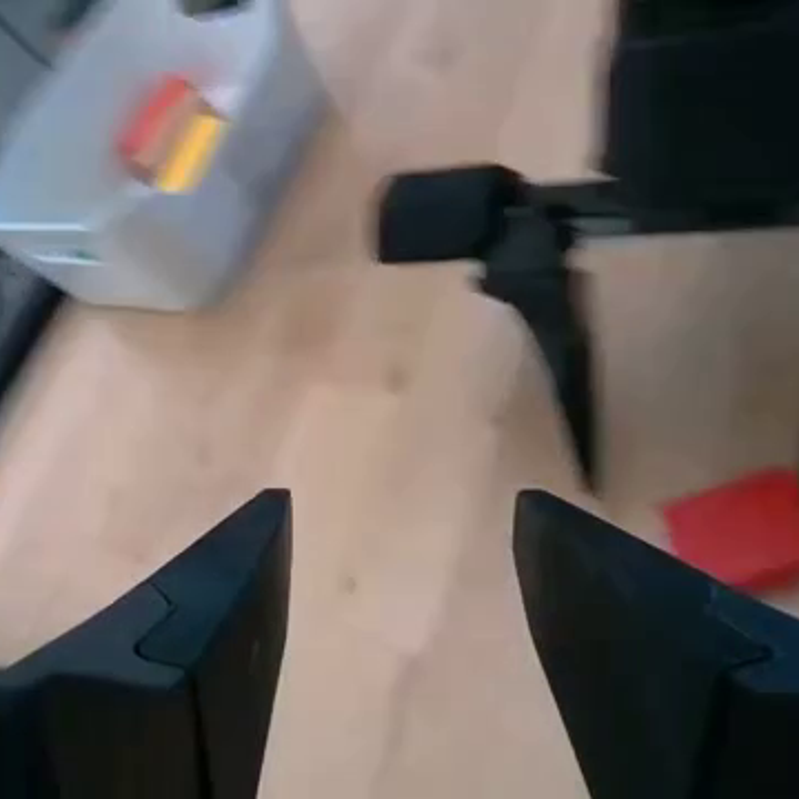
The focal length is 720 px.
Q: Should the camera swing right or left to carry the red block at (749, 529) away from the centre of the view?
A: left
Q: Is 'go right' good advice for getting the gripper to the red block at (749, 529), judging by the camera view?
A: yes
